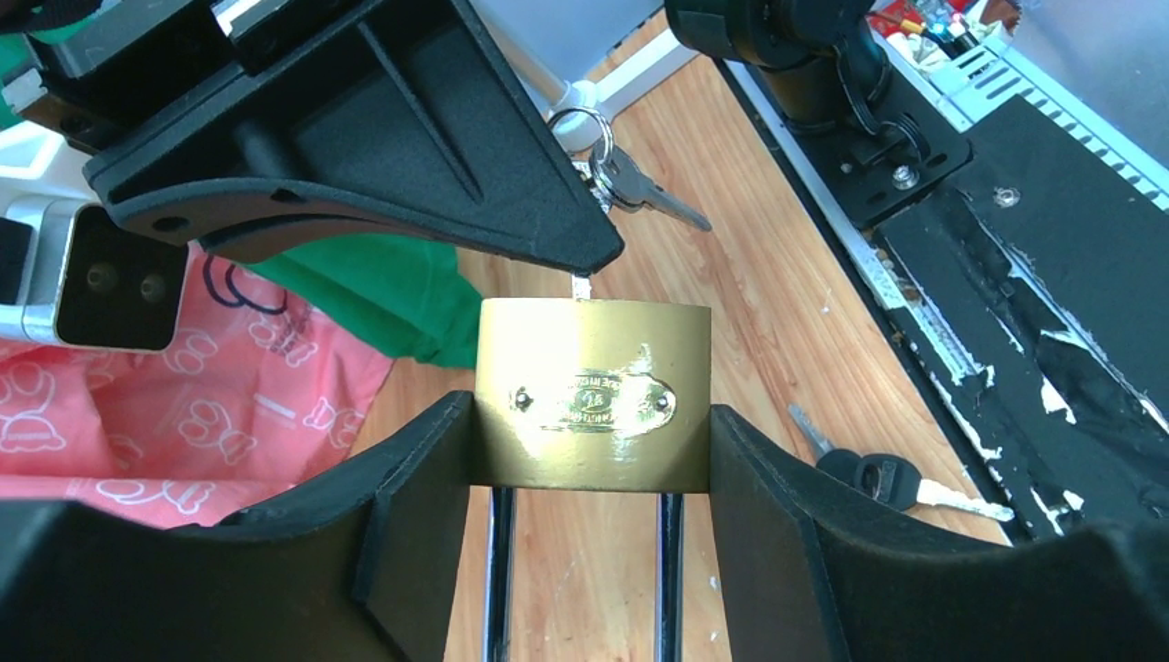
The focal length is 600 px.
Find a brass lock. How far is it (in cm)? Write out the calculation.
Pixel: (594, 366)
Endpoints: (476, 392), (709, 398)
Size in pixels = sqrt((709 - 476)^2 + (398 - 392)^2) = 233 px
Real size ≈ 5.5 cm
Depth = focal length * real size / size in pixels = 600 * 5.5 / 233 = 14.2 cm
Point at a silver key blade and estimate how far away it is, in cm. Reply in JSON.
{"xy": [935, 495], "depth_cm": 26.9}
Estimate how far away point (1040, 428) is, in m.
0.258
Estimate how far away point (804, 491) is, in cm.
8.7
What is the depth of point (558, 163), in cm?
14.4
